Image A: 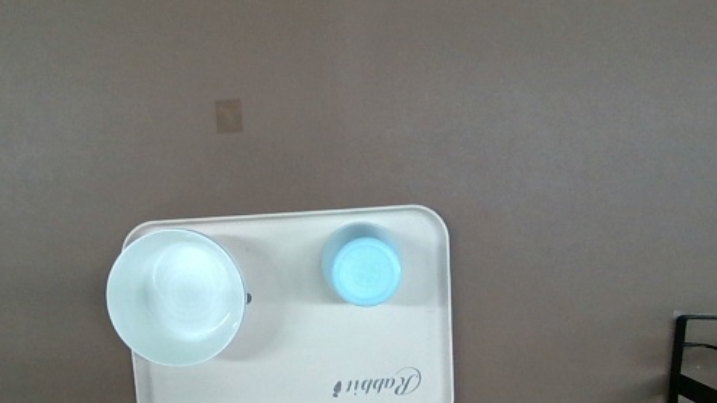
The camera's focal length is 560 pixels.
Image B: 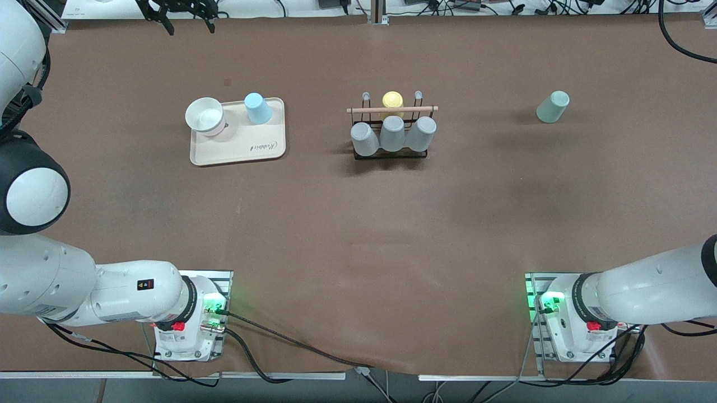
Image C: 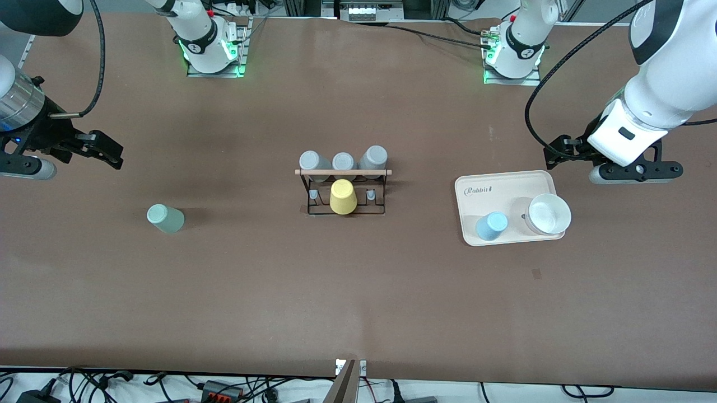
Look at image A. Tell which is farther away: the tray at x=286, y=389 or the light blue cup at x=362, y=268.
the tray
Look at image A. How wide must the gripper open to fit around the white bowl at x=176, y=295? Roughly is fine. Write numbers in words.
twelve centimetres
